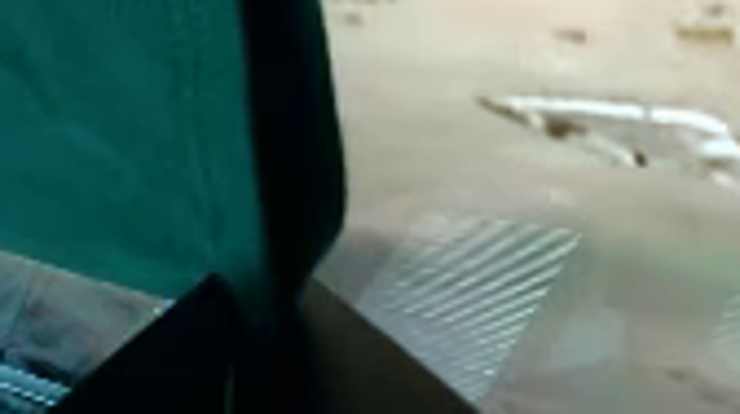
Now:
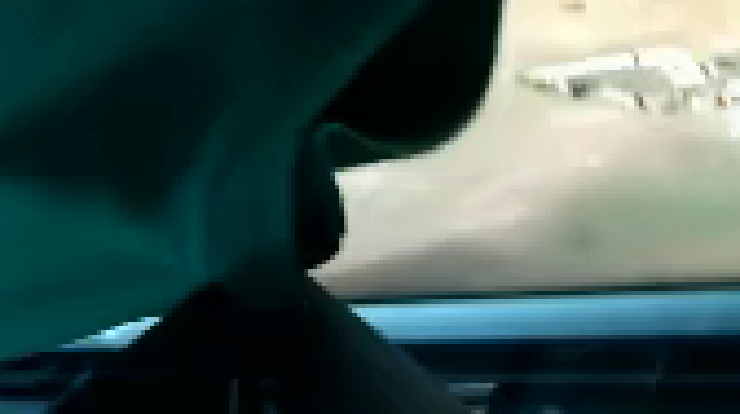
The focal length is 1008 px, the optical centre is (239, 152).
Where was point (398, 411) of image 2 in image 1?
on the gripper
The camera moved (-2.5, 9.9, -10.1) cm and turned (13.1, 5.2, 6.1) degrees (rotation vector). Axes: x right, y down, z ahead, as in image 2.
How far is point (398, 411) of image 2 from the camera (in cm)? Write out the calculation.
In image 1: it moves with the camera, so can't triangulate
Estimated depth ~ 11.0 cm
